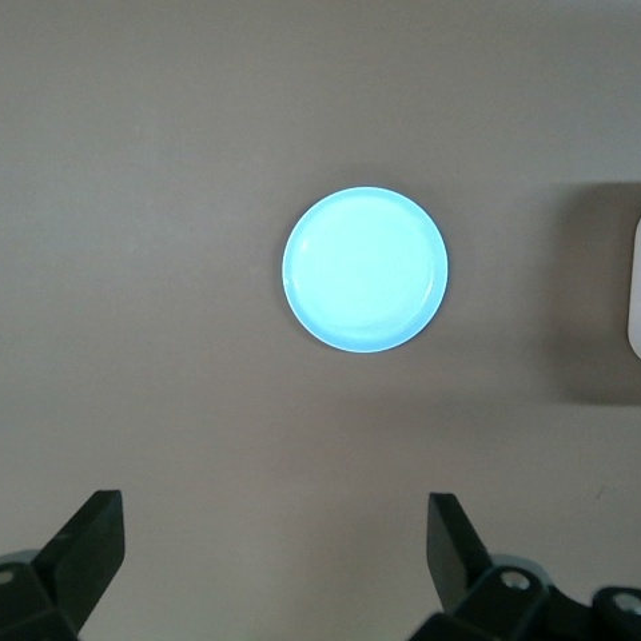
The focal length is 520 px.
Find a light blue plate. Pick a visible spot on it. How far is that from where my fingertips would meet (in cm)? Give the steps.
Where the fingertips would meet: at (274, 521), depth ≈ 16.4 cm
Light blue plate: at (366, 259), depth ≈ 59.4 cm
Ahead = object depth − fingertip depth = 59.4 − 16.4 = 43.0 cm
Right of the fingertips ≈ 7.8 cm
Down from the fingertips ≈ -13.8 cm
Total distance = √(ahead² + right² + down²) = √(43.0² + 7.8² + (-13.8)²) = 45.8 cm
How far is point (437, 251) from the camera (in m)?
0.584
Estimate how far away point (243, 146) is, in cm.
59.2
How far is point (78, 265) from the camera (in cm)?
61.2
